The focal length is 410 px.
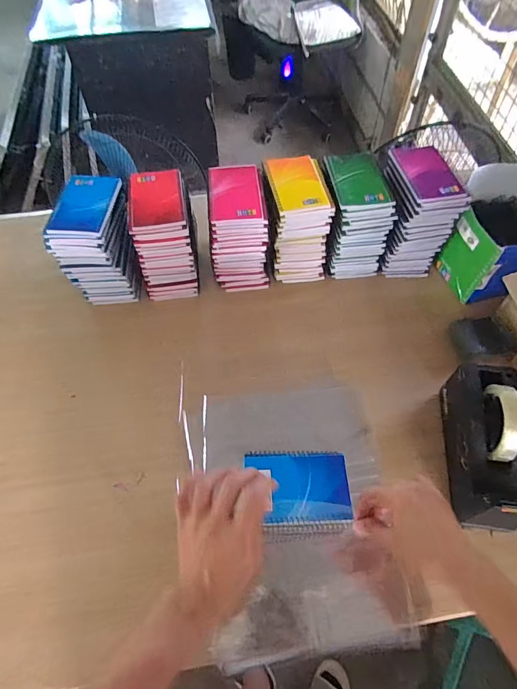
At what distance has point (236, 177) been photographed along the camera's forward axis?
690mm

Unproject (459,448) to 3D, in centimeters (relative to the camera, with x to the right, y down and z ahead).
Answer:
(27.2, 14.1, 55.2)

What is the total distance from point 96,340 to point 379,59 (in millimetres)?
2521

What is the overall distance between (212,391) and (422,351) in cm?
36.2

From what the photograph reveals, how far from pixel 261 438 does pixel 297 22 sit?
257.3 cm

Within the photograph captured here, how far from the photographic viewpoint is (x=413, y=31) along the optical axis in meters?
1.891

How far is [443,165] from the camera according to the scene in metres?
0.676

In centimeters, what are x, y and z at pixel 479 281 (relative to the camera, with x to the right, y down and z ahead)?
(38.6, -11.1, 71.6)

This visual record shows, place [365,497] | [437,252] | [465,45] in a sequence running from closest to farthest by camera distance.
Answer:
1. [365,497]
2. [437,252]
3. [465,45]

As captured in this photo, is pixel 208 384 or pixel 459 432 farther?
pixel 208 384

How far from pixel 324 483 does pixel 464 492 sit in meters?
0.189

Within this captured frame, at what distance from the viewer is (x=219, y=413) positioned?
637mm

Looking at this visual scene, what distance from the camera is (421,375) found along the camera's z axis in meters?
0.671

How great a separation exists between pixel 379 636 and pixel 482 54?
6.252ft

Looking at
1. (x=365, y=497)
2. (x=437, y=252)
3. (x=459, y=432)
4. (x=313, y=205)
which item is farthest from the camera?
(x=437, y=252)

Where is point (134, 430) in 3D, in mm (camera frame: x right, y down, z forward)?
(-189, 132, 627)

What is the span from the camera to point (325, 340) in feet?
2.327

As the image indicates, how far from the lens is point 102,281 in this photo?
74.4 centimetres

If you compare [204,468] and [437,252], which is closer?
[204,468]

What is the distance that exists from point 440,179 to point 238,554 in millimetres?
634

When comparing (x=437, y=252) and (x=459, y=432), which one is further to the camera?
(x=437, y=252)

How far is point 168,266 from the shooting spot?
2.323 feet

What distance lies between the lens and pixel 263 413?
63.9 cm
